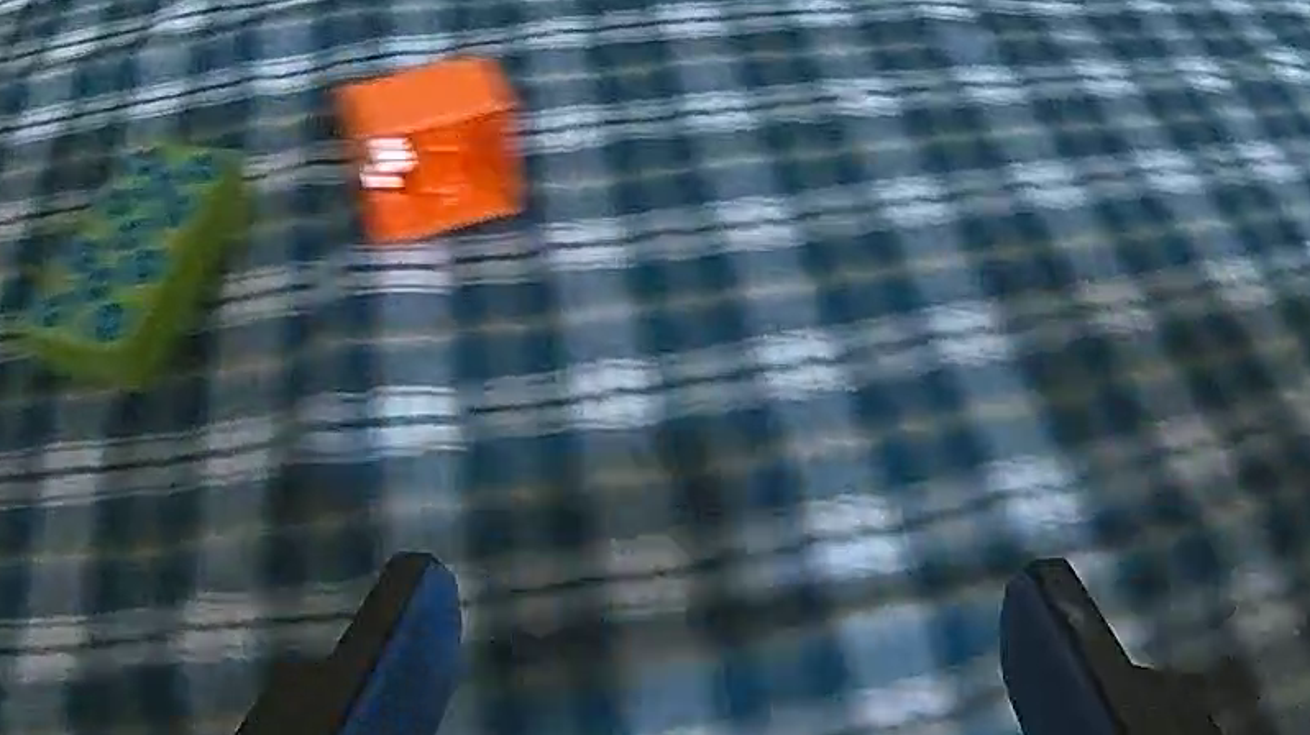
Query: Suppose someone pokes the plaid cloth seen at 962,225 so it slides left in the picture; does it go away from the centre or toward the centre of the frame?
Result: toward the centre
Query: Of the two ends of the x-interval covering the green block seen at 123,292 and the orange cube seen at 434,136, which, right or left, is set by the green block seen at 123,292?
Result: left
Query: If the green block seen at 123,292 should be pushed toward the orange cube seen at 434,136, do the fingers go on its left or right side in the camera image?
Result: left
